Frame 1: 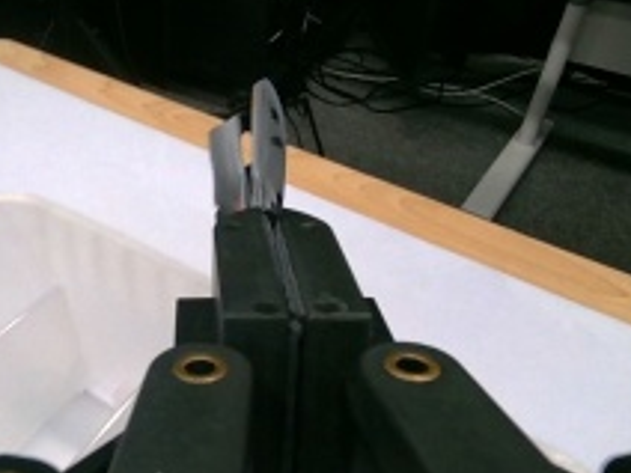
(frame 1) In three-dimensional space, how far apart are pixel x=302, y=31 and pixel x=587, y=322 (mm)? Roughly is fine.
~1598 millimetres
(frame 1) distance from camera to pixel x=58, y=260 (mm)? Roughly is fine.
~235 millimetres
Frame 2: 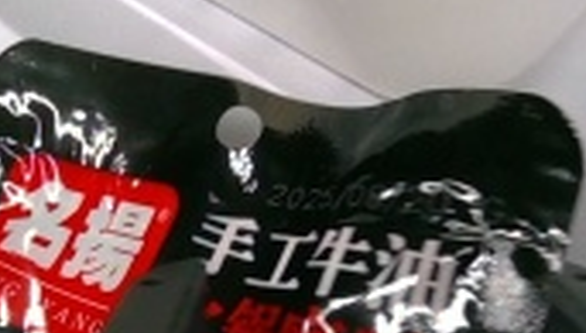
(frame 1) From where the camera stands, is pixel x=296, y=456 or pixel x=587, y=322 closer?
Pixel x=296, y=456
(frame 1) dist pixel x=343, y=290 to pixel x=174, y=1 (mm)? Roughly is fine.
~1631 millimetres
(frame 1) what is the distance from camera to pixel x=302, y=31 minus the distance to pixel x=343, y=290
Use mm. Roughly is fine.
~1721 millimetres
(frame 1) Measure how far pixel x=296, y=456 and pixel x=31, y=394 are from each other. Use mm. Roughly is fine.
~193 millimetres
